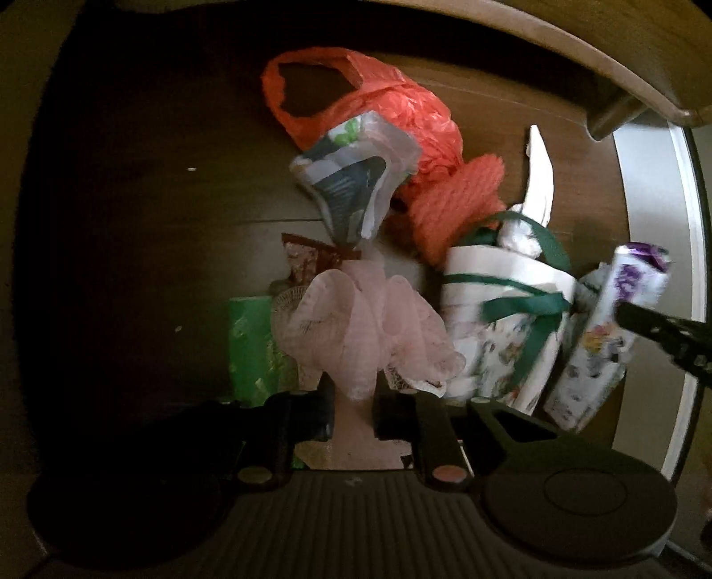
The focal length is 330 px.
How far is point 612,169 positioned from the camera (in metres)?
0.270

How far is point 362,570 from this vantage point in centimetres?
3.7

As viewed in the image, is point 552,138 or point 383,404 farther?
point 552,138

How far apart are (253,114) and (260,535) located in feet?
0.912

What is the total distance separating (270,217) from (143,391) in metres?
0.186

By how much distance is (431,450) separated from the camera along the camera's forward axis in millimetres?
67

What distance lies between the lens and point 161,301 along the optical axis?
24.2 centimetres

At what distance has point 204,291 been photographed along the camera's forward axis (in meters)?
0.244

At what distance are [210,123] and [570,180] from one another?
1.102 ft

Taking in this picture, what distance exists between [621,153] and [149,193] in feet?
1.649

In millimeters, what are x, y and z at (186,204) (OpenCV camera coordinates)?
(-134, -73, 239)

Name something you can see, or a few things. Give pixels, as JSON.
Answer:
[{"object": "grey-blue wrapper", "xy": [356, 178]}, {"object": "green packet", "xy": [254, 351]}, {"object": "orange plastic bag", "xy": [391, 107]}, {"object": "pink mesh bath puff", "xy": [356, 329]}]

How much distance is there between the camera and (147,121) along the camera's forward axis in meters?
0.224

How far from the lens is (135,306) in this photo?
238 mm

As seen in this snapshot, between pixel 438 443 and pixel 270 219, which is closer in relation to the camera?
pixel 438 443

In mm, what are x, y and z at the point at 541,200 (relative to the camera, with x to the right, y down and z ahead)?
(173, -86, 260)

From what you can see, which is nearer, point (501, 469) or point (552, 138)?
point (501, 469)

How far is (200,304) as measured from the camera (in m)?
0.243
